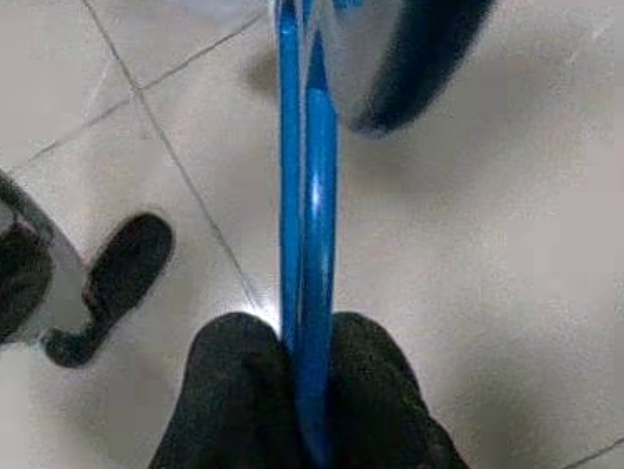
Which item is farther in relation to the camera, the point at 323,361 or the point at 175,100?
the point at 175,100

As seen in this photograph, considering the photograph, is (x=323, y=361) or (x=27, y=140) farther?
(x=27, y=140)

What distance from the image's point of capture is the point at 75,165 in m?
0.744

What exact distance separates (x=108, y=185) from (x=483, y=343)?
0.436 meters

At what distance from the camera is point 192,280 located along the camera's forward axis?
0.715 metres

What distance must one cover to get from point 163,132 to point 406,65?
0.700m

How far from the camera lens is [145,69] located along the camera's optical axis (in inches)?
29.53

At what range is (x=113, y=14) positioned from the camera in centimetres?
76.1

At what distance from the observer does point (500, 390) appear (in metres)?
0.695

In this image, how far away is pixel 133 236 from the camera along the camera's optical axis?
2.286 feet

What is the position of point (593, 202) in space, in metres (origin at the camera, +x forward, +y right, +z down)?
(0.716, 0.281, -0.031)

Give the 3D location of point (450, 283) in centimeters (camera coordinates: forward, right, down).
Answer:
(70.8, 13.9, 5.2)

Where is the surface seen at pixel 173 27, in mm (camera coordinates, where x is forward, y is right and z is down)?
(751, -155, -228)

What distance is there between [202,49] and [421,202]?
290 mm

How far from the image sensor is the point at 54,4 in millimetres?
771

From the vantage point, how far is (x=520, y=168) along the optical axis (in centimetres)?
72.2

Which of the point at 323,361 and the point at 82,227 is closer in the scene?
the point at 323,361

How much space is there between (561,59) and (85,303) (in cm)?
53.8

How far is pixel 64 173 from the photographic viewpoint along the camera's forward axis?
2.440 feet

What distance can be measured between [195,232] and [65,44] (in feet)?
0.886

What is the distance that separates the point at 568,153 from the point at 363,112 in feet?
2.303
